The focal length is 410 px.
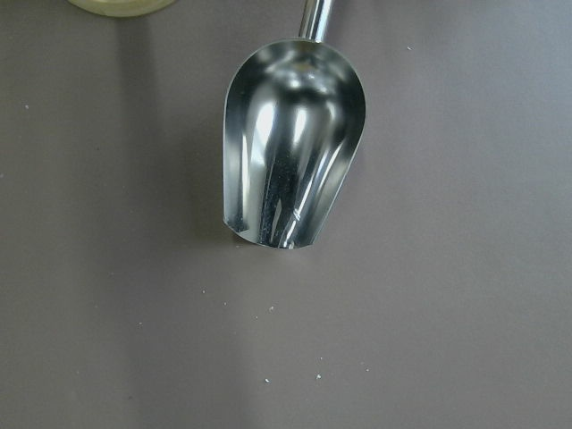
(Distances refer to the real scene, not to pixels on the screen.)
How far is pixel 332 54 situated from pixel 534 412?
1.002ft

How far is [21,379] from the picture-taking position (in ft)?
1.046

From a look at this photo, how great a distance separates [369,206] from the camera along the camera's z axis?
0.319 metres

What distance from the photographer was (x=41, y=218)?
0.321 metres

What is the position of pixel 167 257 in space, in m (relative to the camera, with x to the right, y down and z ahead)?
(-0.093, 0.035, 0.320)

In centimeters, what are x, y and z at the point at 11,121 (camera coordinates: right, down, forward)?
(-21.6, -7.2, 32.3)

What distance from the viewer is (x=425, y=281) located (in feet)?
1.042

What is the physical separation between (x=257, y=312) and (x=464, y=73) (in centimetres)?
24.5

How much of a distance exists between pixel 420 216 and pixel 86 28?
300 millimetres

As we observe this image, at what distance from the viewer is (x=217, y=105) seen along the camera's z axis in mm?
322

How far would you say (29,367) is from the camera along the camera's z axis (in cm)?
31.9

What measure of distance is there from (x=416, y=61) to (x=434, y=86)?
24 millimetres

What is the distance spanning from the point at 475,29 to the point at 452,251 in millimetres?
174

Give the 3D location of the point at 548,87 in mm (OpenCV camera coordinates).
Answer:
(203, -98, 320)

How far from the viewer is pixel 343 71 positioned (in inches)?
10.89

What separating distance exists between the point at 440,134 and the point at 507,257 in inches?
4.25

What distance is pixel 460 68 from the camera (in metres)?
0.321

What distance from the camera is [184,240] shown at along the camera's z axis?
12.61 inches
